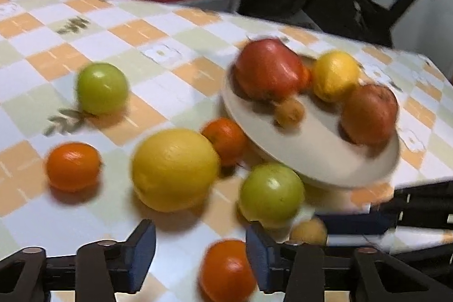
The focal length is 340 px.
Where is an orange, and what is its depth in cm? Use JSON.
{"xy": [227, 280], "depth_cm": 18.4}
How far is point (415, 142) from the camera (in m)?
0.361
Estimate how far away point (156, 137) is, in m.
0.215
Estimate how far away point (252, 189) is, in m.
0.228
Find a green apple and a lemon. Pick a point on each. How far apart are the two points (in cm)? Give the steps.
Green apple: pixel (103, 90), depth ≈ 26.4 cm
Lemon: pixel (174, 165), depth ≈ 20.5 cm
Difference in the image plane ≈ 8.4 cm
Depth difference = 26.4 - 20.5 = 5.9 cm
Total distance = √(difference in the image plane² + depth difference²) = √(8.4² + 5.9²) = 10.3 cm
